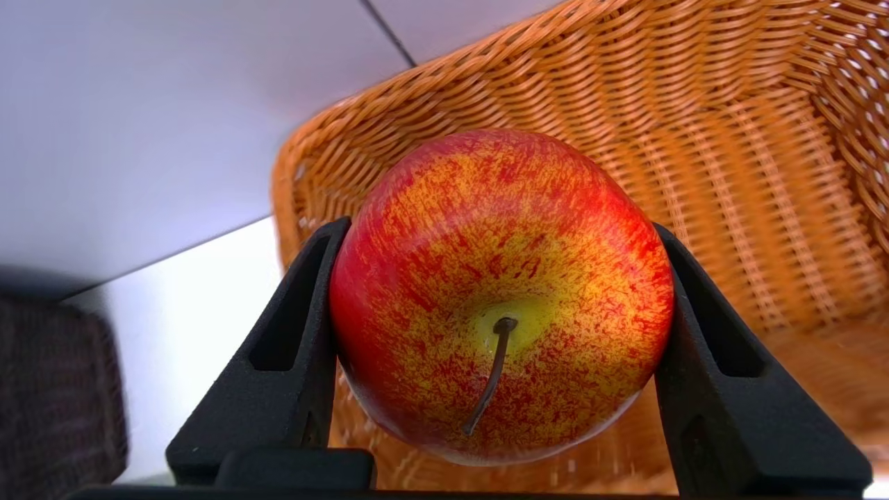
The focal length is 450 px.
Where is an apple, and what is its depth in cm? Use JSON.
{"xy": [501, 280], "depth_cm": 7.9}
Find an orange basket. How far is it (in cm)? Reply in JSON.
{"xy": [714, 96], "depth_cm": 22.8}
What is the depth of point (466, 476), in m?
0.193
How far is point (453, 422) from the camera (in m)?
0.088
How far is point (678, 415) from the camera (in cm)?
8.5
